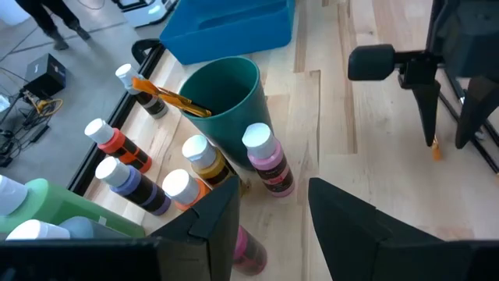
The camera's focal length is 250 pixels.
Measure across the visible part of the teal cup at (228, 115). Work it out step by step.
True size ≈ 7.4 cm
Opposite edges: (207, 137), (260, 83)
Apparent size = √((260 − 207)² + (137 − 83)²) = 76 px
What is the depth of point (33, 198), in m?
0.21
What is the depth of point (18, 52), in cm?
377.0
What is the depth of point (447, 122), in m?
0.28
